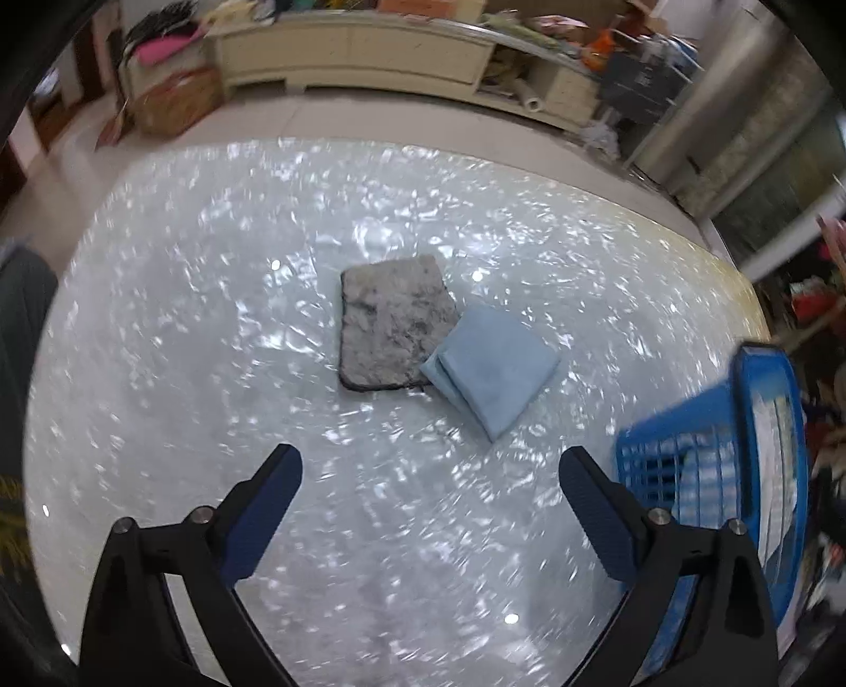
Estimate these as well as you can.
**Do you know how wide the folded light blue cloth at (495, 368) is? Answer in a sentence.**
I'd estimate 0.073 meters.

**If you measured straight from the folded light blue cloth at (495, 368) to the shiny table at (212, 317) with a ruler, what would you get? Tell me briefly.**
Roughly 0.196 meters in a straight line.

